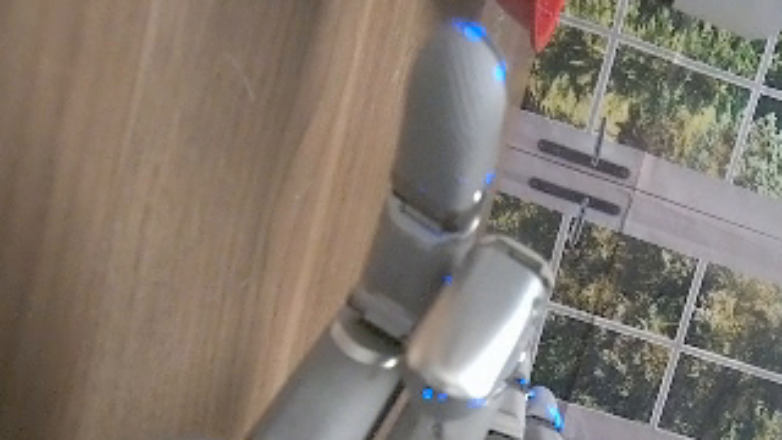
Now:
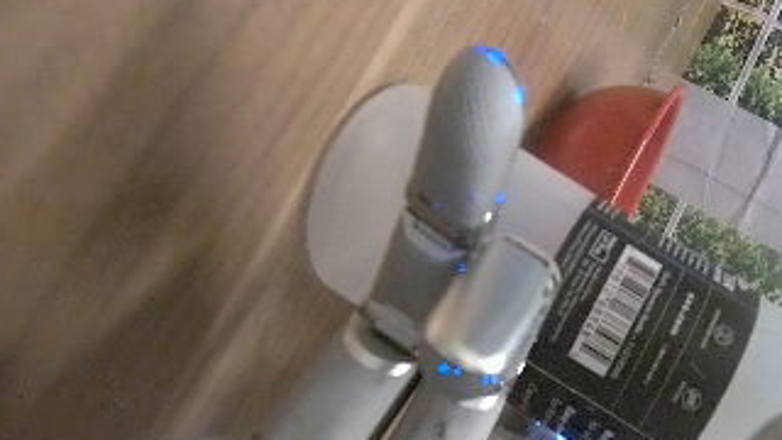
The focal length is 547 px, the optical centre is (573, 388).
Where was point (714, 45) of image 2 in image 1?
out of view
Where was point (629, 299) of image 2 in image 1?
out of view
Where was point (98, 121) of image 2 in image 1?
out of view
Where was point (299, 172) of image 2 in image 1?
out of view
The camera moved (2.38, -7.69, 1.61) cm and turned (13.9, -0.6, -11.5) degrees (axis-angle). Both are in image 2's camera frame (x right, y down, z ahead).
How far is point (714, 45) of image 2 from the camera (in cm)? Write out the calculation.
Match in image 1: out of view, so can't triangulate
Depth ~ 79.5 cm
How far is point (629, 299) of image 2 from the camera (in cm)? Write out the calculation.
Match in image 1: out of view, so can't triangulate
Depth ~ 12.3 cm
